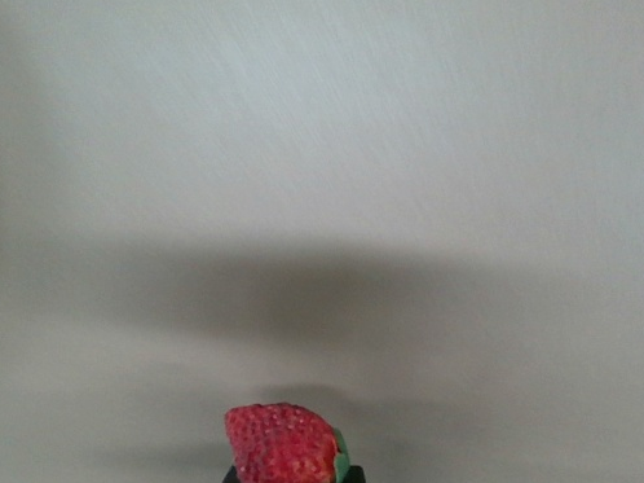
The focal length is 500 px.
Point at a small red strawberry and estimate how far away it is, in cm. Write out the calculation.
Position in the image: (289, 452)
Opposite edges: (236, 473), (346, 447)
Apparent span = √((346 - 236)² + (473 - 447)²) = 113 px
Real span ≈ 3.2 cm
Depth = focal length × real span / apparent span = 500 × 3.2 / 113 = 14.2 cm
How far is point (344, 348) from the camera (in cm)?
17.9
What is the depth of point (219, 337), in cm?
17.7
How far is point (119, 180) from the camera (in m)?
0.164
